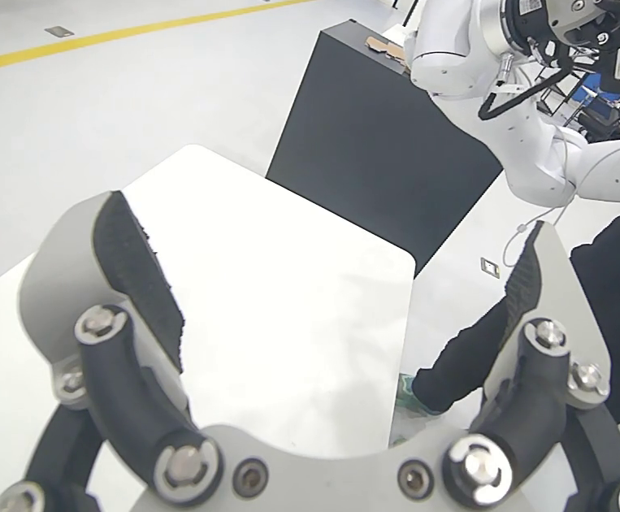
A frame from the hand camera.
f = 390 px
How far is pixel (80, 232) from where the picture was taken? ~3.4in.
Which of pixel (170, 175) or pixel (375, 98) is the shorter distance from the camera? Pixel (170, 175).
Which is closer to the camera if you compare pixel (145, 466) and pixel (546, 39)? Pixel (145, 466).
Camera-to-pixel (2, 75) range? ~70.3in.
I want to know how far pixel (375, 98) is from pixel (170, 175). ~27.8in.
